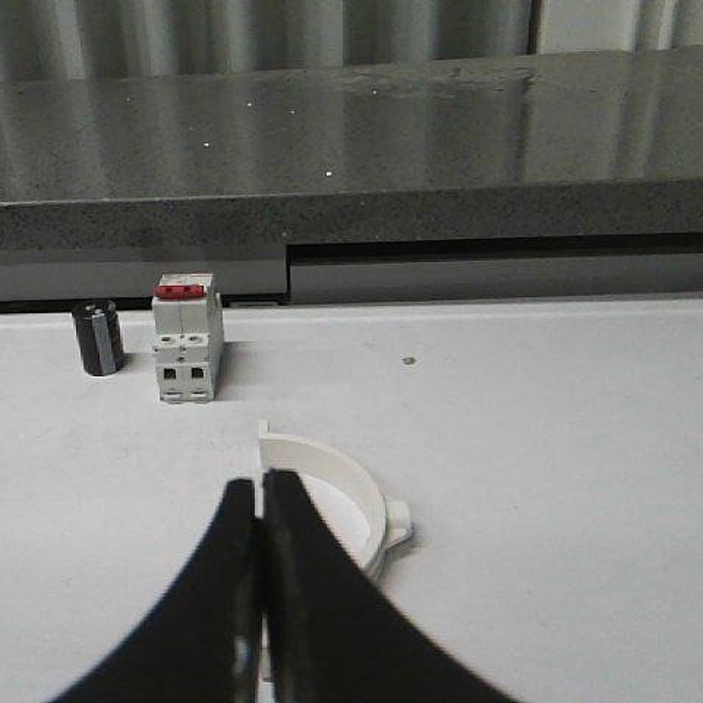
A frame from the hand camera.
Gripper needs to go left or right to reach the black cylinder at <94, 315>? left
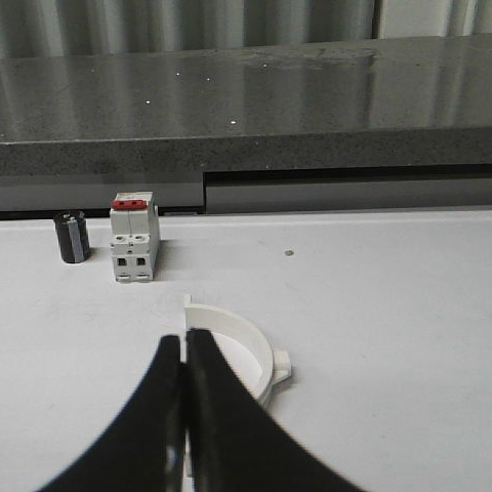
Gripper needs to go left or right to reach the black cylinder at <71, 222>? left
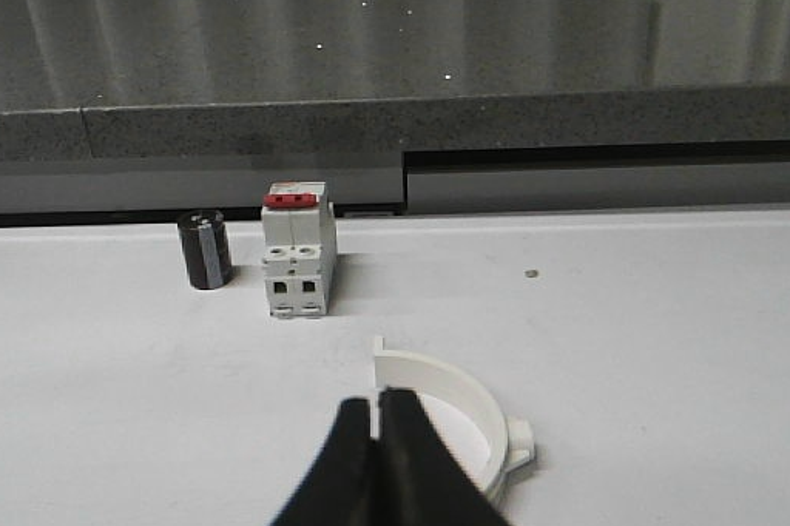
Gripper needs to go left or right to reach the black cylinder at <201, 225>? left
